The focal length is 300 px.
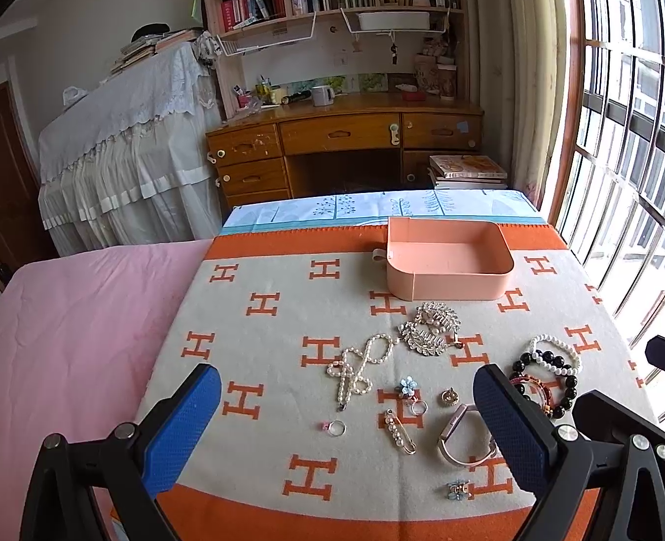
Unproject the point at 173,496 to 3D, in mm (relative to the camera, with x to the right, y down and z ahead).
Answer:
(-174, 238, 222)

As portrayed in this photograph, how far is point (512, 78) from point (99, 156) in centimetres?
193.6

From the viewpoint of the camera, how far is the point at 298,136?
1173 mm

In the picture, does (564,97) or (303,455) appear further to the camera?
(564,97)

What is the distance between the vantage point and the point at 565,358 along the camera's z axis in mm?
279

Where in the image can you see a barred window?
[652, 154]

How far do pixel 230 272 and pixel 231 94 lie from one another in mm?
1305

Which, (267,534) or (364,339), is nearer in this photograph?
(267,534)

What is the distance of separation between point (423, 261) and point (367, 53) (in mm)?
1449

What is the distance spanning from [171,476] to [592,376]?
1.356 feet

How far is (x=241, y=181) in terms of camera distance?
1.33 meters

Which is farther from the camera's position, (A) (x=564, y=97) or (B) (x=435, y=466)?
(A) (x=564, y=97)

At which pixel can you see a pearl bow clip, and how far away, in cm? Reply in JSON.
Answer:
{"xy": [359, 376], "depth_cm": 32.0}

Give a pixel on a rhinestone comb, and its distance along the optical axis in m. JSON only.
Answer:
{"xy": [430, 330], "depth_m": 0.351}

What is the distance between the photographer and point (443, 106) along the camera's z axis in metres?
1.06

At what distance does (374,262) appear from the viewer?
46.0cm

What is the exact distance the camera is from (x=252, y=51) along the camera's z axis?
1.19m

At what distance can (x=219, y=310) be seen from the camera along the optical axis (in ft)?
1.40

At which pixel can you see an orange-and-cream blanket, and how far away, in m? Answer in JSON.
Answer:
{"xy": [257, 441], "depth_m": 0.274}

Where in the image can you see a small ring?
(334, 426)

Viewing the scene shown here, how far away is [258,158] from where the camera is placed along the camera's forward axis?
1249 millimetres

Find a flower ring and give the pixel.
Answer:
(407, 386)

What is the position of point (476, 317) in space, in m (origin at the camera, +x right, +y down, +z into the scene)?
(0.183, 0.059, 0.353)
